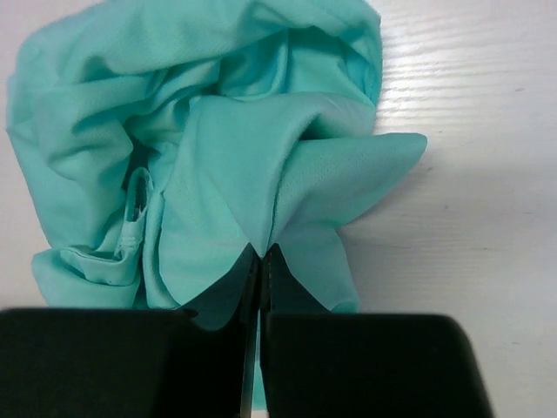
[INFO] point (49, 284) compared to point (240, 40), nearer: point (240, 40)
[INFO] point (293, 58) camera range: 19.1 cm
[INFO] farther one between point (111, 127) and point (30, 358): point (111, 127)
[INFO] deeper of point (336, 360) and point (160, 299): point (160, 299)
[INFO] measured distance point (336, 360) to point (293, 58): 18.9 cm
